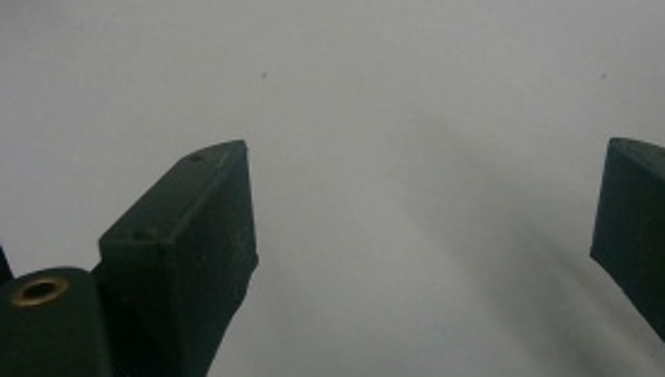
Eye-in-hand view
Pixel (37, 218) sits 8.1 inches from the camera.
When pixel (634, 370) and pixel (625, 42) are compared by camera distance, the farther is pixel (625, 42).
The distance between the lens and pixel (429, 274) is 5.6 inches.
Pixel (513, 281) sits 5.3 inches from the camera.
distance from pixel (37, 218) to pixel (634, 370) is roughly 8.0 inches
